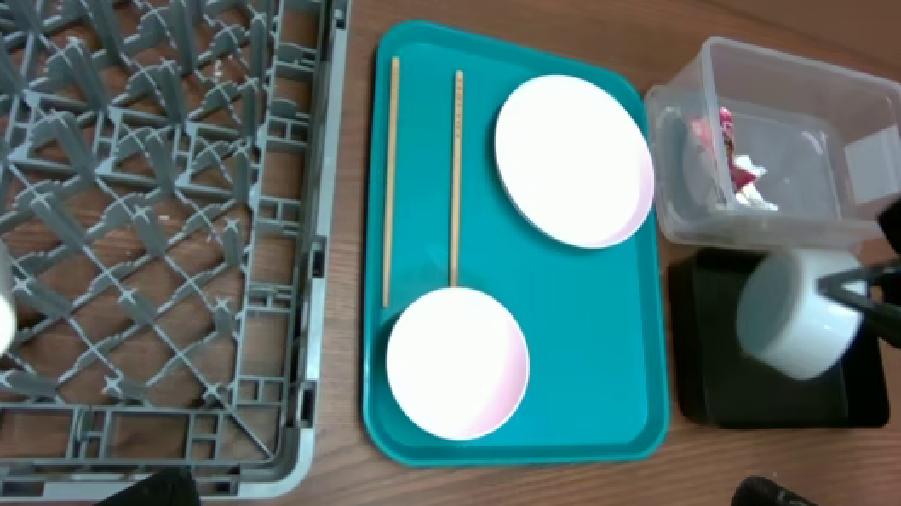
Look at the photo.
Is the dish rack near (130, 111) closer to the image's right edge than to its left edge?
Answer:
no
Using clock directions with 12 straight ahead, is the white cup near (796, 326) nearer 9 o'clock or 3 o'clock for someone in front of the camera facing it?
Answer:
9 o'clock
